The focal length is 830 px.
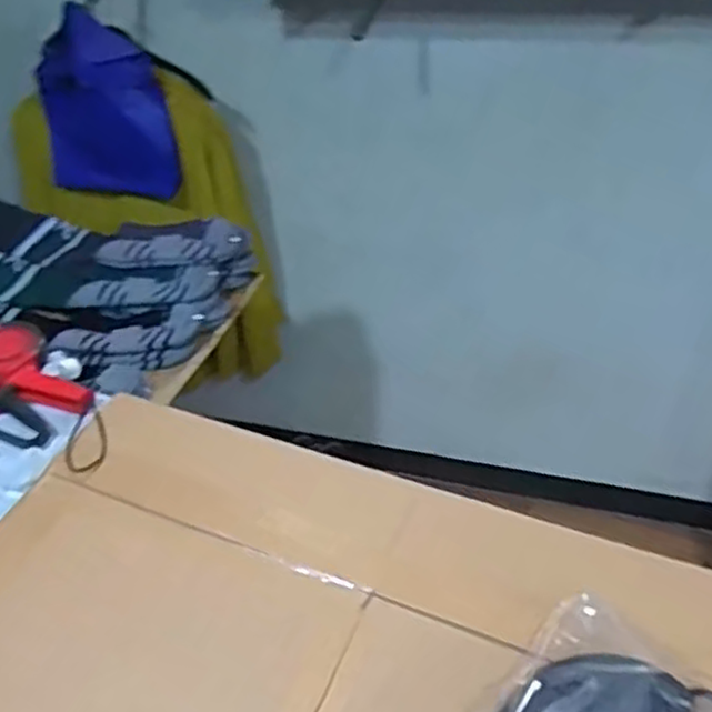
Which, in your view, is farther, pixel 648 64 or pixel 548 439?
pixel 548 439

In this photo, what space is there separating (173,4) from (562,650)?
4.904ft

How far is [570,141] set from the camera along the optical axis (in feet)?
5.610

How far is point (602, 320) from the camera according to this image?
1830mm

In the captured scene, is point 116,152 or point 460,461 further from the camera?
point 460,461

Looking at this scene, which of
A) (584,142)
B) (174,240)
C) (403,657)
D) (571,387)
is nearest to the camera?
(403,657)

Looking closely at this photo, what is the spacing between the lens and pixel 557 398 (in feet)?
6.220

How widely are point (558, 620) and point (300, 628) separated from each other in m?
0.201

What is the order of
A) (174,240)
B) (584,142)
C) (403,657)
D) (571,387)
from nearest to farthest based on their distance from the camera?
(403,657)
(174,240)
(584,142)
(571,387)

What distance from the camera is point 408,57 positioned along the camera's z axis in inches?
64.82

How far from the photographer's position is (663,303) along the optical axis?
1.764 metres

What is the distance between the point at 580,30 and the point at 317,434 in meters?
1.026

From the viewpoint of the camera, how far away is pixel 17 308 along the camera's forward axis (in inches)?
47.67

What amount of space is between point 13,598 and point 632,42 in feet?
4.678

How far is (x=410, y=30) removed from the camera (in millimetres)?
1611

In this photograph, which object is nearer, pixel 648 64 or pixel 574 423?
pixel 648 64

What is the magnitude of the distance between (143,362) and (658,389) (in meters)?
1.167

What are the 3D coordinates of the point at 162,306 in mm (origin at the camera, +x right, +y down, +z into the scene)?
(-275, -71, 1157)

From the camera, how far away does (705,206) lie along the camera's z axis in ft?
5.481

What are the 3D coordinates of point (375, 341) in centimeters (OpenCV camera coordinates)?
(4.4, -3.3, 195.4)

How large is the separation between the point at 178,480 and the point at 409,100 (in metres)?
1.148

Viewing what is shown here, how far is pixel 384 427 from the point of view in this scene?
2.002 m

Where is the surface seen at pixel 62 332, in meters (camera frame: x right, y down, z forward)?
(-0.396, -0.031, 1.090)
